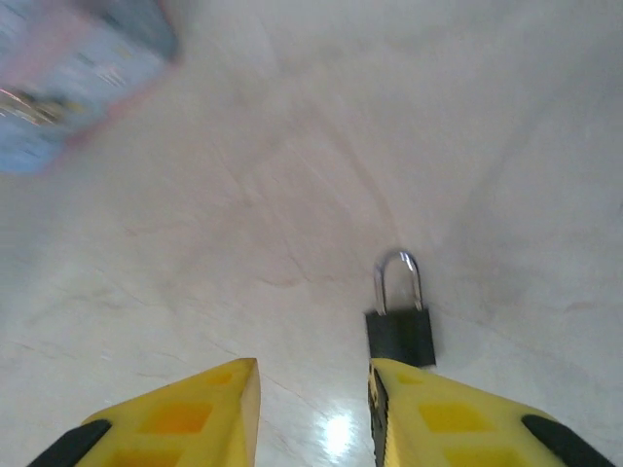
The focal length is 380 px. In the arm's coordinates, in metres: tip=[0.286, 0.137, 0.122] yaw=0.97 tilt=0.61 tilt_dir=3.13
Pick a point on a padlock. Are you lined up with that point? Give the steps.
Padlock: at (399, 336)
Going straight down, the gripper lands at: (388, 311)
Error right in the picture ≈ 0.005 m
Error up in the picture ≈ -0.011 m
Picture right, in the arm's axes = (cos(yaw), sin(yaw)) = (cos(0.97), sin(0.97)) = (0.565, 0.825)
Picture up, in the arm's axes = (-sin(yaw), cos(yaw)) = (-0.825, 0.565)
Move = error right × picture right + error up × picture up = 0.005 × (0.565, 0.825) + (-0.011) × (-0.825, 0.565) = (0.012, -0.002) m
Goal = tip + move = (0.286, 0.137) + (0.012, -0.002) = (0.298, 0.135) m
Distance to move = √(0.012² + (-0.002)²) = 0.012 m
Lined up (within 0.02 m)? 0.012 < 0.02, so yes
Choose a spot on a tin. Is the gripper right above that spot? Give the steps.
Tin: at (68, 68)
Going straight down, the gripper lands at: (388, 311)
Error right in the picture ≈ -0.176 m
Error up in the picture ≈ 0.138 m
Picture right, in the arm's axes = (cos(yaw), sin(yaw)) = (cos(0.97), sin(0.97)) = (0.565, 0.825)
Picture up, in the arm's axes = (-sin(yaw), cos(yaw)) = (-0.825, 0.565)
Move = error right × picture right + error up × picture up = -0.176 × (0.565, 0.825) + 0.138 × (-0.825, 0.565) = (-0.213, -0.067) m
Goal = tip + move = (0.286, 0.137) + (-0.213, -0.067) = (0.073, 0.070) m
Distance to move = √((-0.213)² + (-0.067)²) = 0.223 m
Lined up (within 0.02 m)? 0.223 ≥ 0.02, so no
